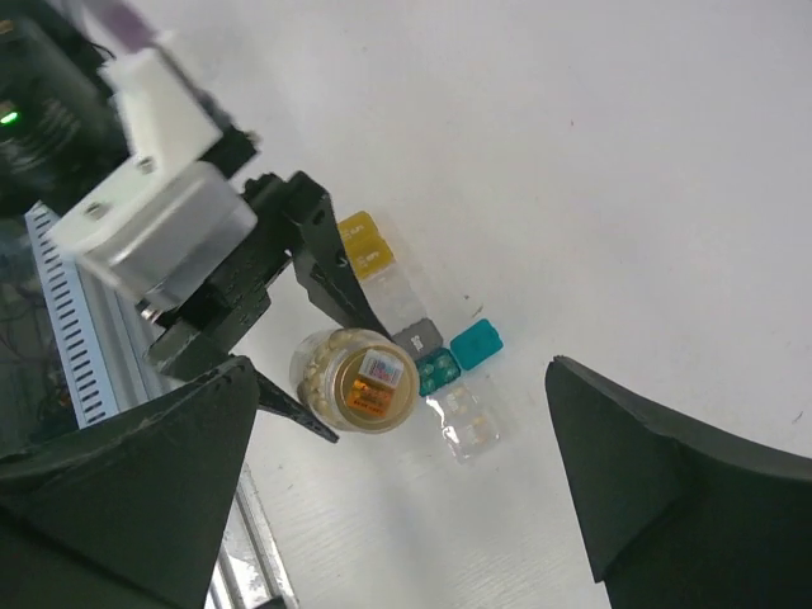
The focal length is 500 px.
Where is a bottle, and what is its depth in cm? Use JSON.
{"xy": [360, 381], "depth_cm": 20.7}
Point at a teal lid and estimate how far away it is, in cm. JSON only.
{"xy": [477, 344], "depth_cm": 39.2}
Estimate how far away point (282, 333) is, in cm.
44.3
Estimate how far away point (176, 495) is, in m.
0.096
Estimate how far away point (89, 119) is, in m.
0.198
